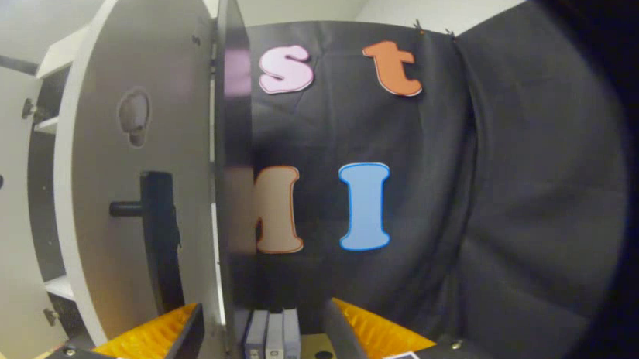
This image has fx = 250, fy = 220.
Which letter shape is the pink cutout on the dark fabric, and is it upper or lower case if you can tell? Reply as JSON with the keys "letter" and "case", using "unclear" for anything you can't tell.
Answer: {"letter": "s", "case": "unclear"}
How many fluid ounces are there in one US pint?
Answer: There are 16 US fluid ounces in one US pint.
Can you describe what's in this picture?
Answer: Colourful letter cutouts hang on a dark fabric backdrop beside pale cabinet-like furniture with an open door, with your yellow-orange gripper fingers at the bottom edge.
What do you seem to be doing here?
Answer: You seem to be reaching towards or working around an open cabinet door, though the exact task isn't clear.
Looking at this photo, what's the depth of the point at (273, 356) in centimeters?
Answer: 36.8
